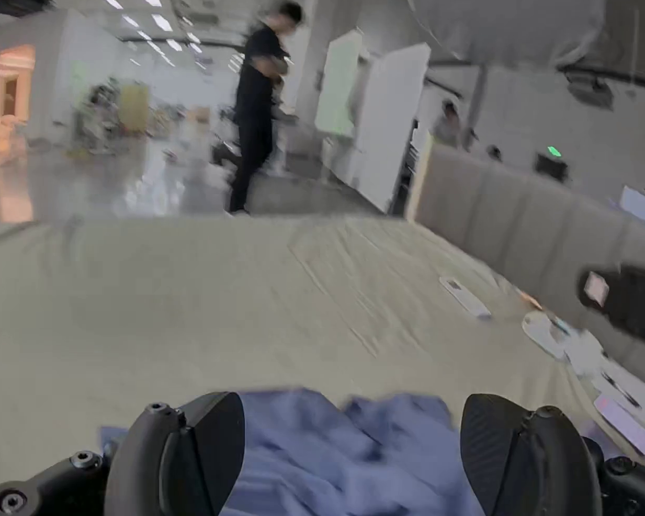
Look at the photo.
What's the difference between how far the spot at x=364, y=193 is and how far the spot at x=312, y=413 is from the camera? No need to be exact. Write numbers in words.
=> three hundred eight centimetres
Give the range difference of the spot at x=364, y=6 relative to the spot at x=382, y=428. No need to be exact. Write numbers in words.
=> four hundred sixty-one centimetres
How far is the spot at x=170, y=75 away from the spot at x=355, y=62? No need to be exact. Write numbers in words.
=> four hundred forty-three centimetres
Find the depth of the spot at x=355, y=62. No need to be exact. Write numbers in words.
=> three hundred thirty-three centimetres
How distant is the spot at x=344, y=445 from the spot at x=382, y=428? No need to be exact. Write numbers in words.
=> six centimetres
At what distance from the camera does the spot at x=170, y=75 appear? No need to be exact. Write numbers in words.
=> five hundred twenty-one centimetres
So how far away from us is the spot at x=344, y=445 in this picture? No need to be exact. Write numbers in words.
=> thirty-one centimetres
